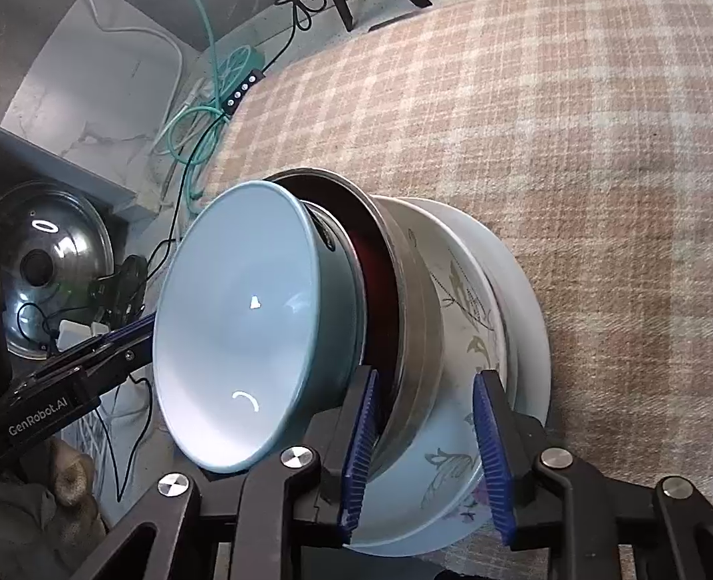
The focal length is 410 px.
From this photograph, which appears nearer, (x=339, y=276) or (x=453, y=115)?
(x=339, y=276)

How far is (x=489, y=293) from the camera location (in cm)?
16.0

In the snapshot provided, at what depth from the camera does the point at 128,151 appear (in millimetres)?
566

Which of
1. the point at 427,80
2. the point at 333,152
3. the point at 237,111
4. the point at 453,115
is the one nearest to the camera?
the point at 453,115

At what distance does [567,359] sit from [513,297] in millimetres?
44

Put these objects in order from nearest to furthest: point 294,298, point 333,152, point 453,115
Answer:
1. point 294,298
2. point 453,115
3. point 333,152

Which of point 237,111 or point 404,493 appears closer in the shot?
point 404,493

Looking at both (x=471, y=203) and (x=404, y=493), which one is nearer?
(x=404, y=493)

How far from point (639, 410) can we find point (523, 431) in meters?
0.115

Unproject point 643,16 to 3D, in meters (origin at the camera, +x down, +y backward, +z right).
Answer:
(-0.189, -0.181, 0.188)

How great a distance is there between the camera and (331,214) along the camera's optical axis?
0.142 m

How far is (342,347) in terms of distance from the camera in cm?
12.2

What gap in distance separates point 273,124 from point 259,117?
0.039 metres

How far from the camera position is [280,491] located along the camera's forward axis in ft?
0.229

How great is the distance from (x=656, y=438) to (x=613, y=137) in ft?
0.532

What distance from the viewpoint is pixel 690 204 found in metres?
0.152

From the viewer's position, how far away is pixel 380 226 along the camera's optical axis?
0.134 meters

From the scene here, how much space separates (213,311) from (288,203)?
6.6 centimetres

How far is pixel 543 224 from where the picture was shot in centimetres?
20.2

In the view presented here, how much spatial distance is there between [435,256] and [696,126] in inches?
6.57

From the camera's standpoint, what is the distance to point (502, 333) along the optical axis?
153mm

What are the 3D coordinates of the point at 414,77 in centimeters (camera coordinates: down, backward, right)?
(-16.7, -29.0, 4.1)

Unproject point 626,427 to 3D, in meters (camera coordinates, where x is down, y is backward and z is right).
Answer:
(0.066, -0.153, 0.122)
